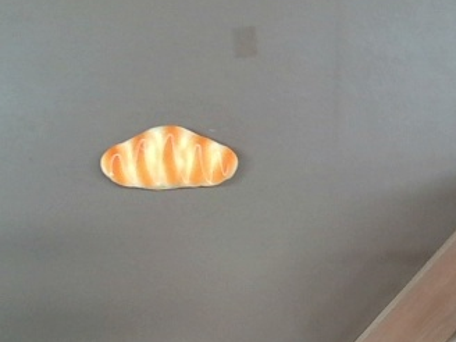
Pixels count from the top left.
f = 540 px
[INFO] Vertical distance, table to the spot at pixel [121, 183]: 22 millimeters
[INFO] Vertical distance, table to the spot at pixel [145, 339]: 0 millimeters
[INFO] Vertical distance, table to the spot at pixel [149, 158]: 32 millimeters
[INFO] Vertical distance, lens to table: 561 millimeters
